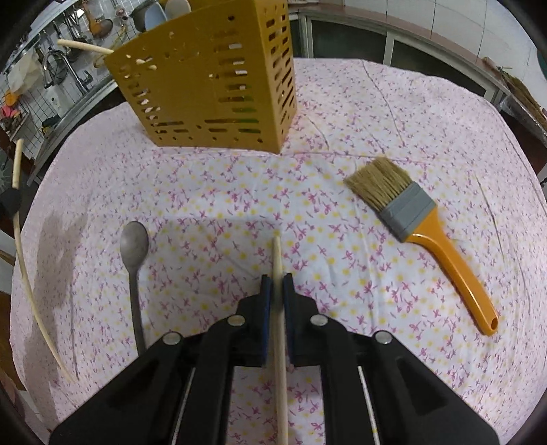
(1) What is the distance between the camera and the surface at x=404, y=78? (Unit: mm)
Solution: The depth is 216 millimetres.
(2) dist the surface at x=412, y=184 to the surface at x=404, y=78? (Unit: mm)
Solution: roughly 235 millimetres
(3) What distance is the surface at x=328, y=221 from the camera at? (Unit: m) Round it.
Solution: That's 0.14 metres.
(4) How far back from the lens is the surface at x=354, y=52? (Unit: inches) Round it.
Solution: 30 inches.
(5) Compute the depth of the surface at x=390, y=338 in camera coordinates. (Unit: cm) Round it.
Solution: I'd estimate 6 centimetres.
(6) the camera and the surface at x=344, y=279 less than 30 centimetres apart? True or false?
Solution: True
